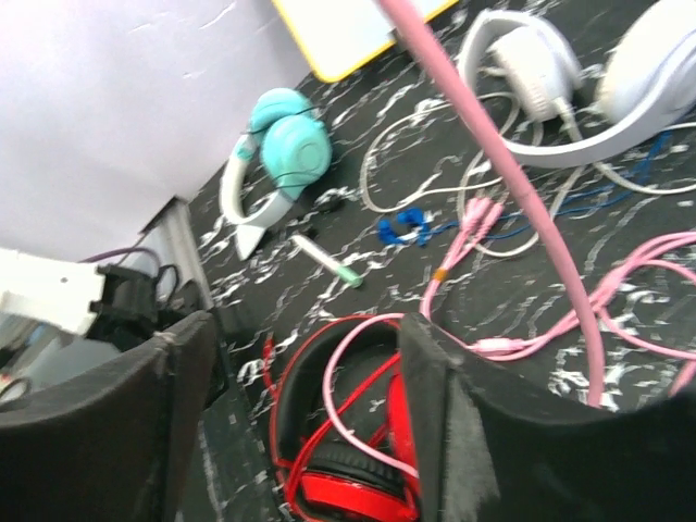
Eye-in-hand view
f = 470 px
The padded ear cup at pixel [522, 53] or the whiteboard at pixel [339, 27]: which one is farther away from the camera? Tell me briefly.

Probably the whiteboard.

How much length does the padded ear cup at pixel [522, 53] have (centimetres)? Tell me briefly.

Best guess, 8.3 cm.

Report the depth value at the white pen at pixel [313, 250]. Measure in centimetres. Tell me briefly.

It's about 54.0 cm away.

